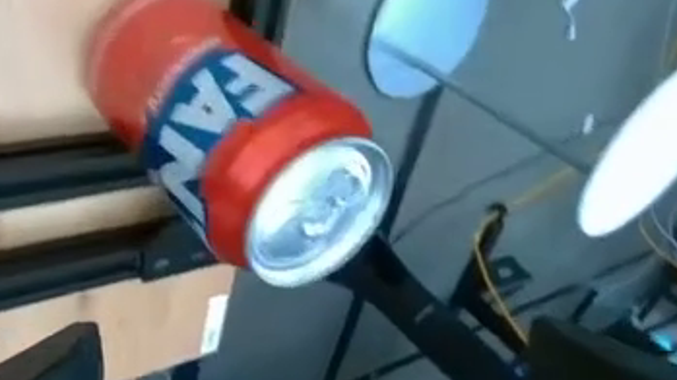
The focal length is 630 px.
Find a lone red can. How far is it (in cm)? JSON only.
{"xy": [235, 154], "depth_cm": 23.4}
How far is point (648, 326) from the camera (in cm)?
415.0
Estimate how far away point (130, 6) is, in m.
0.258
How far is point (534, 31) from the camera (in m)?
2.069
